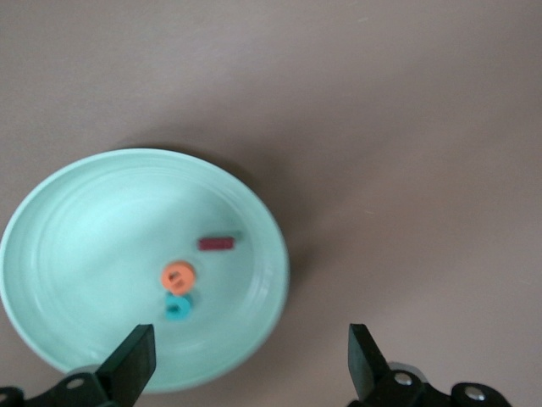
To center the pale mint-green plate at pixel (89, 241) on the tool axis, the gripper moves 121 mm left and 32 mm up.
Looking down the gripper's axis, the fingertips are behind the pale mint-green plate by 70 mm.
